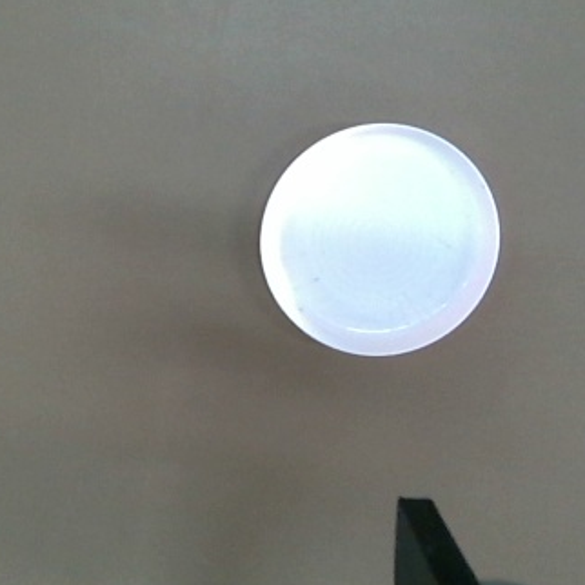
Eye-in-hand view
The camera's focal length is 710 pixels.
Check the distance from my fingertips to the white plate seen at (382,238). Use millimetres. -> Approximately 427 millimeters.
